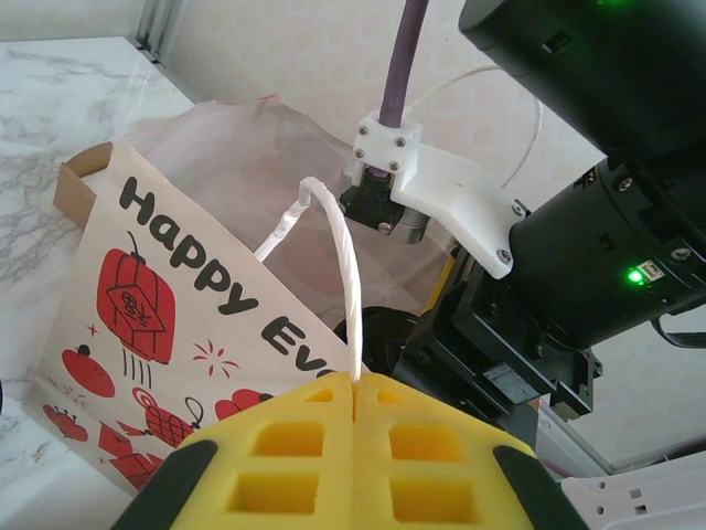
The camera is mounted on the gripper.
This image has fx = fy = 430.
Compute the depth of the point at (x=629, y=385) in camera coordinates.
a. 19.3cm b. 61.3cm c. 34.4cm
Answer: b
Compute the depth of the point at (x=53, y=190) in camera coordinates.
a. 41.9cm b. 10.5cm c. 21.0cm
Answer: a
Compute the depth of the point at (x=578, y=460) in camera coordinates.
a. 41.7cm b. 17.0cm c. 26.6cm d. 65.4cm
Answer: d
